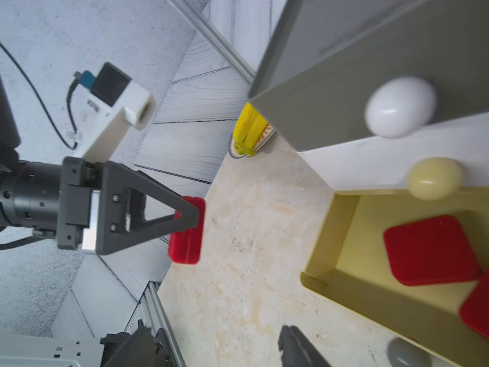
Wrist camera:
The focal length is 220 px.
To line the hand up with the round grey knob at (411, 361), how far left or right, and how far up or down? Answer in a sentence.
You point straight at the round grey knob at (411, 361) after moving 6 inches right and 4 inches down.
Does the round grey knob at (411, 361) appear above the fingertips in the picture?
No.
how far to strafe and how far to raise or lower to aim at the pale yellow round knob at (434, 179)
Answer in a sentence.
Depth aside, aligning with the pale yellow round knob at (434, 179) needs a move of 6 inches right and 2 inches up.
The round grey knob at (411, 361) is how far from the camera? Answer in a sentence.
The round grey knob at (411, 361) is at a depth of 7 inches.
